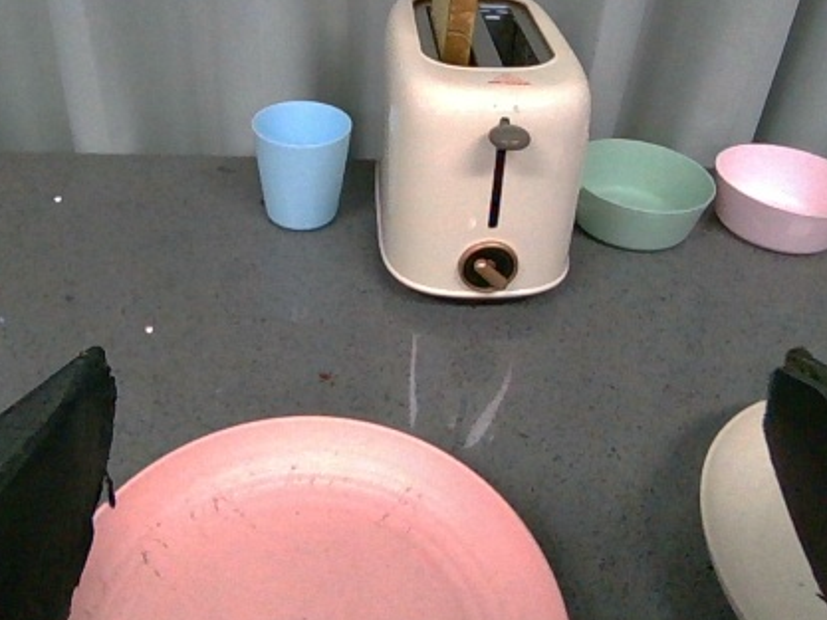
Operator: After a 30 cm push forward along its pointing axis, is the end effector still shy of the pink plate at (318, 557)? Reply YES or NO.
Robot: NO
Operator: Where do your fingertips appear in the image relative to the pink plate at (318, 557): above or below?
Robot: above
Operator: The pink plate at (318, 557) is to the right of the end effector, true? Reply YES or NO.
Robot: NO
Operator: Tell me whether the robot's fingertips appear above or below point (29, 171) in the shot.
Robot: below
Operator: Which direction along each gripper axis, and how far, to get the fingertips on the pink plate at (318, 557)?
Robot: left by 3.1 cm, down by 26.3 cm and forward by 16.7 cm
